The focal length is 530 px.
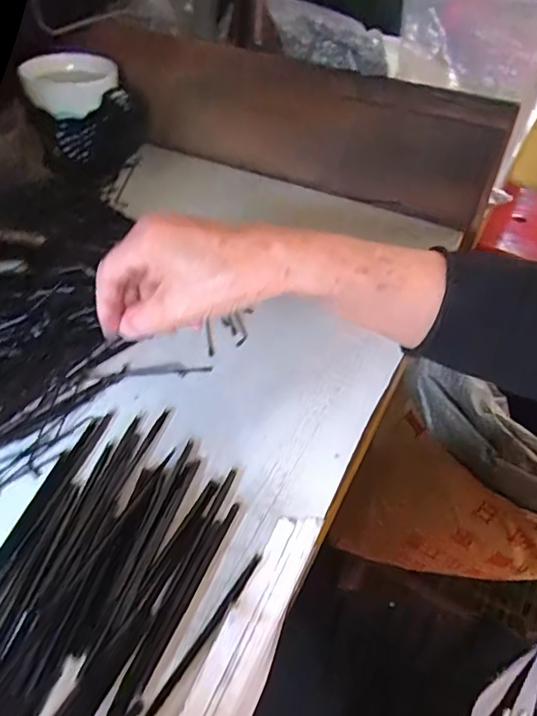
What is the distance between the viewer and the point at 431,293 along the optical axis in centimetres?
30.5

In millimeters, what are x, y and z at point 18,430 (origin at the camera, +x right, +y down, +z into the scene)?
(-153, 45, 321)

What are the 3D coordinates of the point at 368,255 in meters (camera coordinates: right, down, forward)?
(0.056, -0.058, 0.296)

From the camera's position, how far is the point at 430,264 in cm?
30.7

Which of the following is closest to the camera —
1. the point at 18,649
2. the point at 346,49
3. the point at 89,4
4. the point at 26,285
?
the point at 18,649

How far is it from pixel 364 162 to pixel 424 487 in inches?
15.38

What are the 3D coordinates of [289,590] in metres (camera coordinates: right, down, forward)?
(0.010, 0.115, 0.260)

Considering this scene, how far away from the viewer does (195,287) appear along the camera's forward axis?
29.0cm

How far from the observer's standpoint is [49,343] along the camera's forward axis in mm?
356

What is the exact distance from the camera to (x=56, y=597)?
252 mm

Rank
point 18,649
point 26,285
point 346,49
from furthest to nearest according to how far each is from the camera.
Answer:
point 346,49 > point 26,285 > point 18,649

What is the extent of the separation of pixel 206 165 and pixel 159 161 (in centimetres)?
5.8

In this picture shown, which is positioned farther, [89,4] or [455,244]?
[89,4]

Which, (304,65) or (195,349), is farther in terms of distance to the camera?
(304,65)

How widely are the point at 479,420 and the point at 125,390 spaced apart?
14.25 inches

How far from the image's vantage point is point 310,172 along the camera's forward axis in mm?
553

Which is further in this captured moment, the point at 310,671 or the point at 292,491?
the point at 310,671

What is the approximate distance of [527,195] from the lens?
1077mm

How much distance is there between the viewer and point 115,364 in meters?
0.366

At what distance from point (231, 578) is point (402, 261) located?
19.7 centimetres

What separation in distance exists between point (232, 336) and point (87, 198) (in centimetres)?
20.7

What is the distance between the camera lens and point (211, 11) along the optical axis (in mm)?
710

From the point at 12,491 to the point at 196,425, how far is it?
4.29 inches
